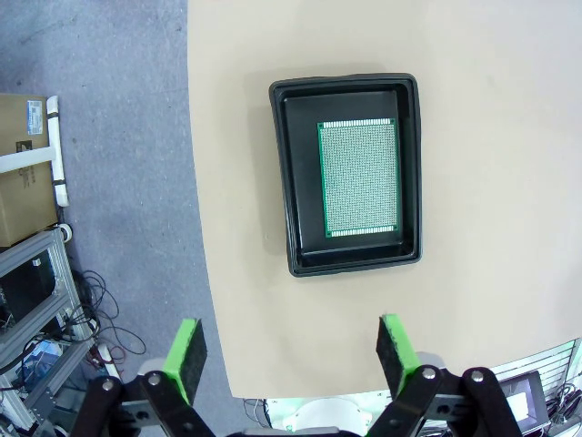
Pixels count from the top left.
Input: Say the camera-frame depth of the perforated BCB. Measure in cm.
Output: Roughly 33cm.
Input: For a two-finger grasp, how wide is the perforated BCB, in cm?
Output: Roughly 8cm.
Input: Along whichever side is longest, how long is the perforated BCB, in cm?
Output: Roughly 12cm.
